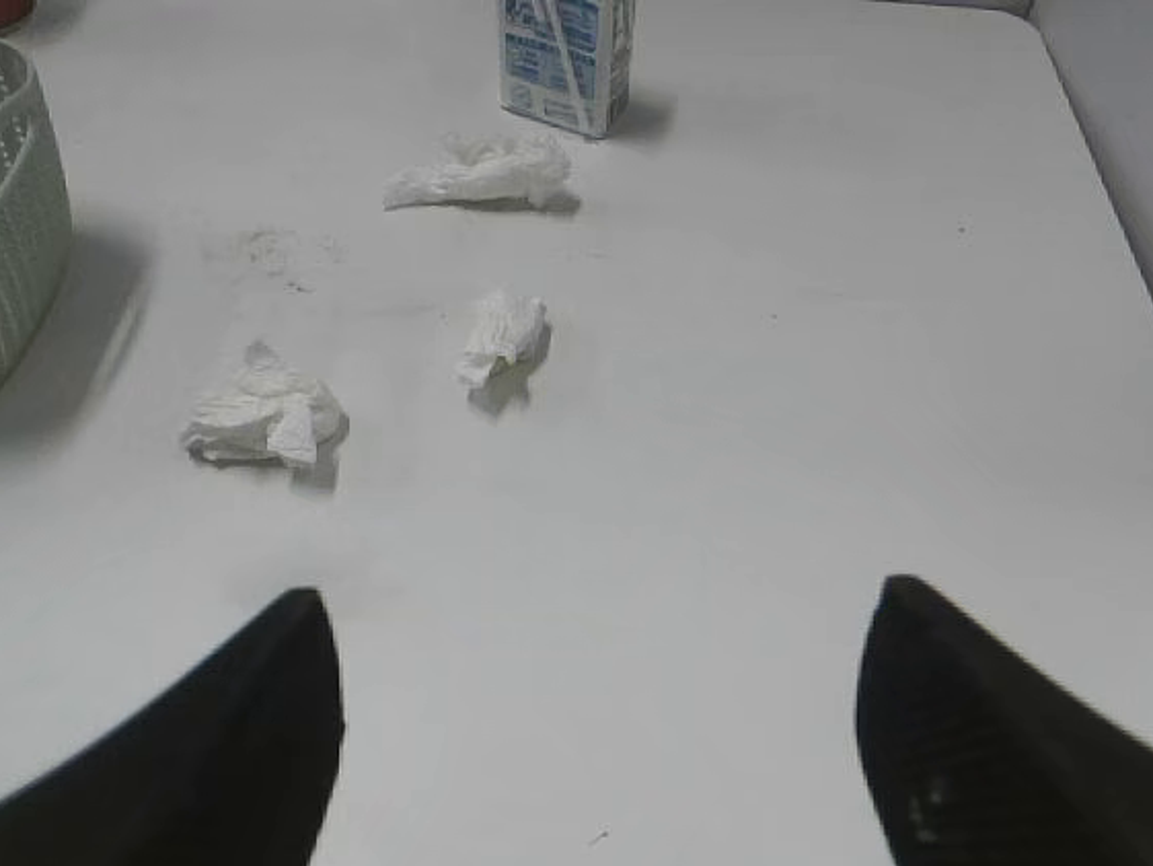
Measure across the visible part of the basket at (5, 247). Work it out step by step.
Actual size ≈ 13.5 cm
Opposite edges: (13, 48), (13, 367)
Size in pixels = 367 - 48 = 319 px
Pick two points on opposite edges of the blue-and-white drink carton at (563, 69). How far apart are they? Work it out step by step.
Actual size ≈ 7.0 cm
Opposite edges: (500, 69), (629, 69)
Size in pixels = 629 - 500 = 129 px
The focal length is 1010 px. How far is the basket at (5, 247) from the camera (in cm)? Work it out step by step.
Distance = focal length * actual size / size in pixels = 1010 * 13.5 / 319 = 42.7 cm
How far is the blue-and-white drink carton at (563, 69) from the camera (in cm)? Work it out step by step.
Distance = focal length * actual size / size in pixels = 1010 * 7.0 / 129 = 54.8 cm
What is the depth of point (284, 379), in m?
0.439
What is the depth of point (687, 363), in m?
0.451
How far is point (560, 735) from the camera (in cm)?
34.5
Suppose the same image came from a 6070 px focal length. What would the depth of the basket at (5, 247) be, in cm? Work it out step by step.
Distance = focal length * actual size / size in pixels = 6070 * 13.5 / 319 = 256.9 cm
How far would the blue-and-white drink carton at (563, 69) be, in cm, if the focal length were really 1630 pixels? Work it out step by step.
Distance = focal length * actual size / size in pixels = 1630 * 7.0 / 129 = 88.4 cm
